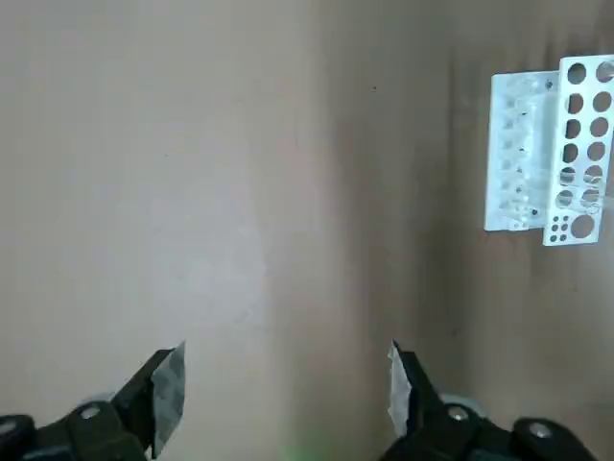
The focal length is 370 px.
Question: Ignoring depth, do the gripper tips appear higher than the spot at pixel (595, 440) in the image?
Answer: Yes.

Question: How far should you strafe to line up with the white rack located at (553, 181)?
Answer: 30.6 centimetres to the right.

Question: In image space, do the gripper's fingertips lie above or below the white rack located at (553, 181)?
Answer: Below.

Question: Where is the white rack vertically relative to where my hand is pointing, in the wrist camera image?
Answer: 7.8 centimetres up.

